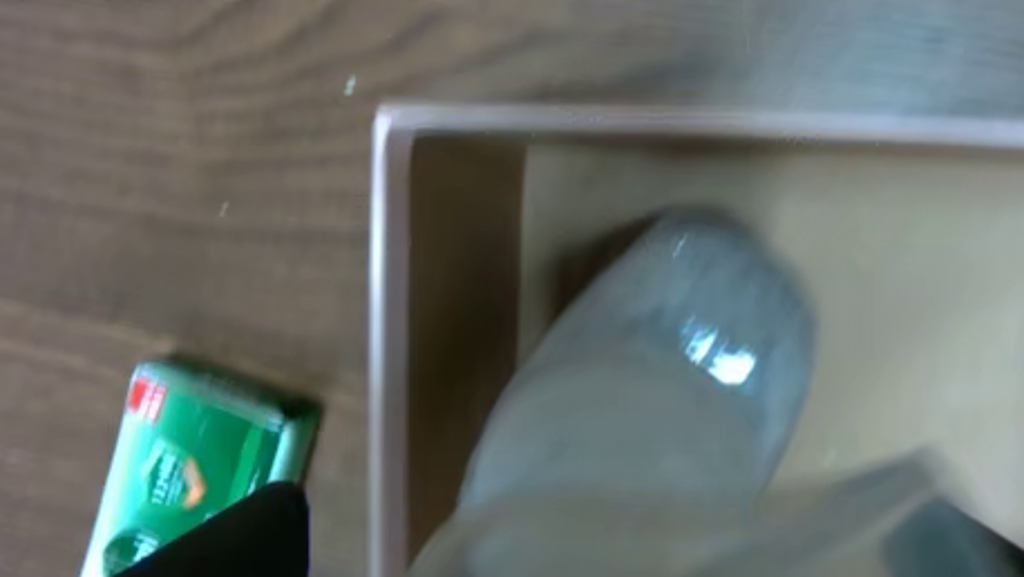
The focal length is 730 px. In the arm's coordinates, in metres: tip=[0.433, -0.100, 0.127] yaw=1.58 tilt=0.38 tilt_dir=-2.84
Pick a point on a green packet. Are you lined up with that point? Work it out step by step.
Green packet: pixel (193, 468)
Going straight down, the gripper lands at: (654, 333)
Gap right in the image ≈ -0.141 m
Gap up in the image ≈ -0.043 m
Image right, in the arm's axes = (cos(yaw), sin(yaw)) = (cos(1.58), sin(1.58)) = (-0.009, 1.000)
Image up, in the arm's axes = (-sin(yaw), cos(yaw)) = (-1.000, -0.009)
Move = gap right × image right + gap up × image up = -0.141 × (-0.009, 1.000) + (-0.043) × (-1.000, -0.009) = (0.044, -0.141) m
Goal = tip + move = (0.433, -0.100) + (0.044, -0.141) = (0.477, -0.241) m
Length of the move = √(0.044² + (-0.141)²) = 0.148 m
Lined up (within 0.02 m)? 0.148 ≥ 0.02, so no
